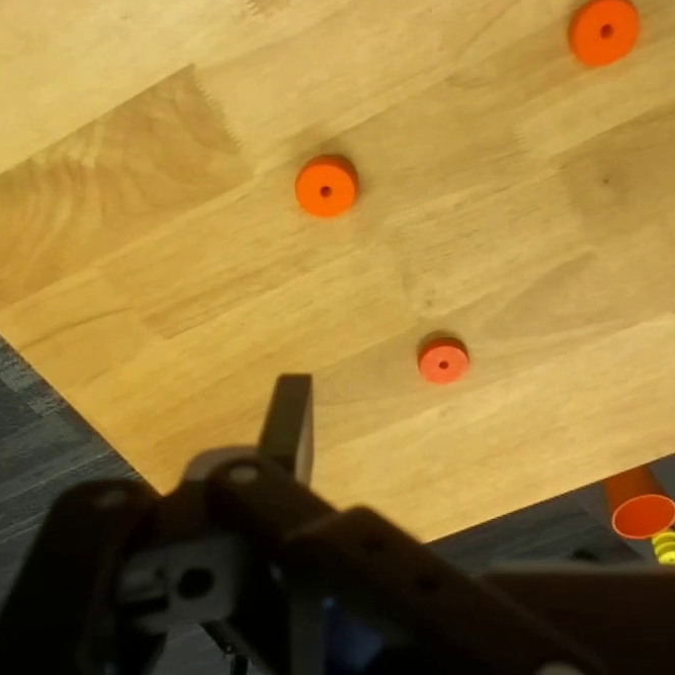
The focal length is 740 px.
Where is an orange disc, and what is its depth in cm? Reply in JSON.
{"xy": [603, 25], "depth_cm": 41.3}
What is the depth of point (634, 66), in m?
0.437
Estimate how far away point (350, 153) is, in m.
0.460
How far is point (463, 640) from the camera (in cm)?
7.3
